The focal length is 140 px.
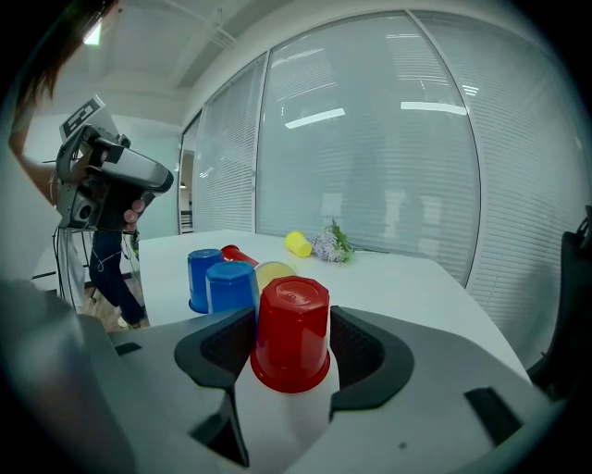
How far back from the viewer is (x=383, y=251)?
500 mm

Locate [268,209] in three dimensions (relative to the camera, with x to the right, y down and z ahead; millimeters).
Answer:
(-147, -161, 789)

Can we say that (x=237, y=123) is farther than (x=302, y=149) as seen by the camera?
Yes

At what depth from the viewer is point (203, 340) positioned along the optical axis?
46mm

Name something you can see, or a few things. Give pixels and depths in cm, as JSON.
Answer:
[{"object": "upside-down red cup", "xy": [290, 332], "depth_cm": 7.0}]

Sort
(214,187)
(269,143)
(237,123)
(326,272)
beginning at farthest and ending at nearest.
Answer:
1. (214,187)
2. (237,123)
3. (269,143)
4. (326,272)

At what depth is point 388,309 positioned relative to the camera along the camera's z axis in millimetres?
175

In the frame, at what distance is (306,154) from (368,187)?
1.096ft

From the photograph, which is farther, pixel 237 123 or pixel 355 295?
pixel 237 123

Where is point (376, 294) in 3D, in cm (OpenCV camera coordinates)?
(14.8, 10.2, 21.9)

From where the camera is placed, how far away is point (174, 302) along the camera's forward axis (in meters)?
0.168

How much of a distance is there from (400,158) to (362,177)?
16.6 cm

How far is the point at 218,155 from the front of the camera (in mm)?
1037

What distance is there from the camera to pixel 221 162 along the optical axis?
1.018 m

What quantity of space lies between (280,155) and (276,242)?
0.471m

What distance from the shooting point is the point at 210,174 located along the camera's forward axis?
1.137 metres

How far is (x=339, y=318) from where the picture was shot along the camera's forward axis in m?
0.074

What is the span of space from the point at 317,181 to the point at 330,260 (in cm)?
39.5
